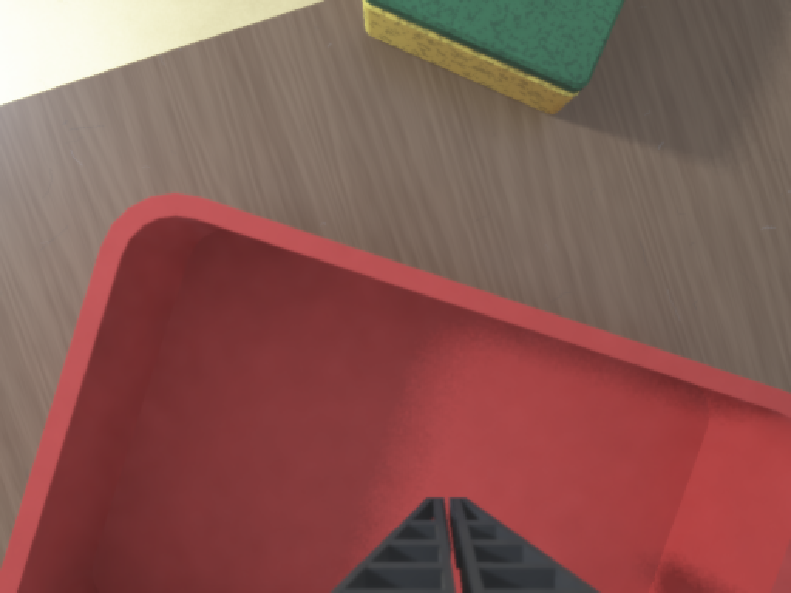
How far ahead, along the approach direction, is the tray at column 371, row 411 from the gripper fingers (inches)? about 1.6 inches
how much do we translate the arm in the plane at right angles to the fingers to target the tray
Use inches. 0.8 inches left, 0.3 inches up
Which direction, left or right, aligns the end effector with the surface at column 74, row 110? left
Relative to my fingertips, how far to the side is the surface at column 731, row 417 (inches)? 3.3 inches right
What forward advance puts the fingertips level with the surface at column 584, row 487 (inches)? about 1.6 inches
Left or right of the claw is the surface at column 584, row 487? right
